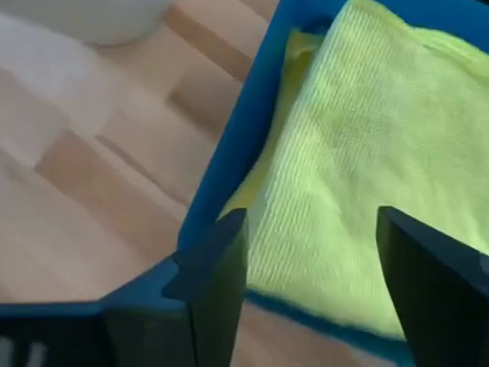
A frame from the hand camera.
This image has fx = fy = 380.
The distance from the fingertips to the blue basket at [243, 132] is 0.10 m.
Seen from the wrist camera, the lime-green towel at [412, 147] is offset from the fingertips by 0.06 m right.
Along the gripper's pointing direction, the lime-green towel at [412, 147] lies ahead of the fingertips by 0.08 m.
